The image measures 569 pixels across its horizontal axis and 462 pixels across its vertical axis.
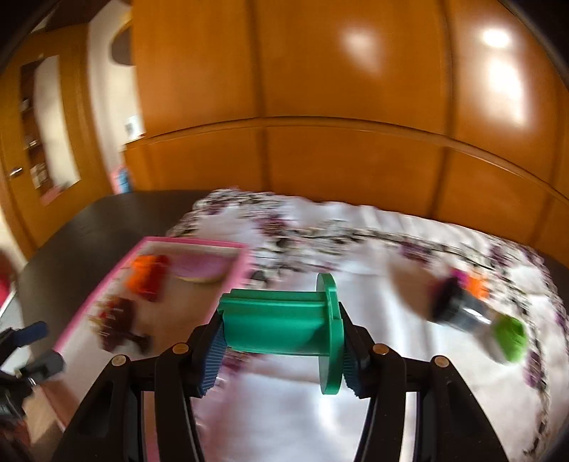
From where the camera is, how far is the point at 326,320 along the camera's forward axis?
9.5 centimetres

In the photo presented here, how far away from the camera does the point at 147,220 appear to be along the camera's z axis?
42.6cm

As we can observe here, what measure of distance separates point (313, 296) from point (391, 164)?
38.3 cm

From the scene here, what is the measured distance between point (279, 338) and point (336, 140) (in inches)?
15.56

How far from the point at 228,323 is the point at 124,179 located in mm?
909

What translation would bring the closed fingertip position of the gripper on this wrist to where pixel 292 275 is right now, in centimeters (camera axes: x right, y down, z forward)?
(1.4, -0.3, 13.4)

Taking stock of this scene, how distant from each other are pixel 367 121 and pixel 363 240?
0.231m

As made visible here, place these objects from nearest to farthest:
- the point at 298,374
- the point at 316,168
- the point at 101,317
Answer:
the point at 298,374, the point at 101,317, the point at 316,168

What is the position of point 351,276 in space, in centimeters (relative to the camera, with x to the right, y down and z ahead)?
(8.8, 3.4, 25.5)

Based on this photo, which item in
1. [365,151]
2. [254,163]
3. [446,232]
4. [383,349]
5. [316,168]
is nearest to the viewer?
[383,349]

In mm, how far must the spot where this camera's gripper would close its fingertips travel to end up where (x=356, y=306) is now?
126

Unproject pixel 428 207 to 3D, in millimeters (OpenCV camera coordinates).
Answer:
(325, -90, 391)

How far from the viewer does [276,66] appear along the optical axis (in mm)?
312

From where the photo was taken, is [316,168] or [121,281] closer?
[121,281]

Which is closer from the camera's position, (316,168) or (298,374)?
(298,374)

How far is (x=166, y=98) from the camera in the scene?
40.4cm

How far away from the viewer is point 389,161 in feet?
1.204

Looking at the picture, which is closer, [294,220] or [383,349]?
[383,349]

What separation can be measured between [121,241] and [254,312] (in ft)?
1.372

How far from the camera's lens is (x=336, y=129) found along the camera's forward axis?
0.365m

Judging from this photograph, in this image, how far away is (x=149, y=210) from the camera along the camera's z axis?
1.547 ft

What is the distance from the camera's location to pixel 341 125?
359 mm

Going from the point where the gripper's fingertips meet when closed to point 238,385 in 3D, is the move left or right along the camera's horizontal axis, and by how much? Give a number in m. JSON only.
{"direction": "left", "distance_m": 0.037}

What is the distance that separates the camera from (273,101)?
0.364 meters

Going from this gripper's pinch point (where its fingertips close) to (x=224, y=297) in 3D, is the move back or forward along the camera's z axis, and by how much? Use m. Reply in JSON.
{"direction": "back", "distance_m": 0.021}

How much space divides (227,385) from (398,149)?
0.455 meters

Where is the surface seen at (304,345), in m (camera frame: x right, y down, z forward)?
(0.012, 0.046, 0.096)
